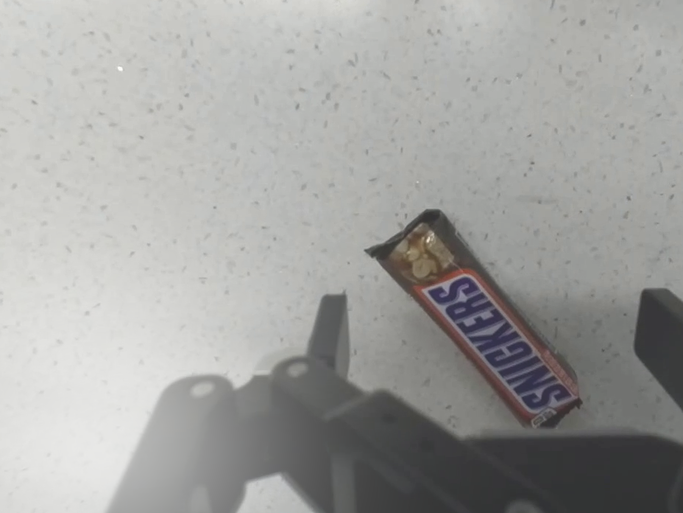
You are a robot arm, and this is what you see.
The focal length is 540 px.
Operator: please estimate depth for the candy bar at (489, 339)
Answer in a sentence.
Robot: That's 223mm.
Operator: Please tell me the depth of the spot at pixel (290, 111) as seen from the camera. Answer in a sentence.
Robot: The camera is 234mm from the spot at pixel (290, 111).
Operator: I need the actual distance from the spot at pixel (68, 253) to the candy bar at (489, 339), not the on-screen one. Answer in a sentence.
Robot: They're about 193mm apart.
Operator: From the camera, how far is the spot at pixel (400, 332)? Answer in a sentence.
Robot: It's 248mm away.
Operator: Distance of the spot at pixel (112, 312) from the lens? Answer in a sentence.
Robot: It's 261mm away.
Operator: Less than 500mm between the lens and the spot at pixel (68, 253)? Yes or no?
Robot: yes
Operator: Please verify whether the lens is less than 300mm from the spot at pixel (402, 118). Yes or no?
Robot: yes
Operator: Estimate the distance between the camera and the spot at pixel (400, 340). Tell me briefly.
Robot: Depth: 249mm.
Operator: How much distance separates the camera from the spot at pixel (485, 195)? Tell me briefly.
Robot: About 232mm from the camera.
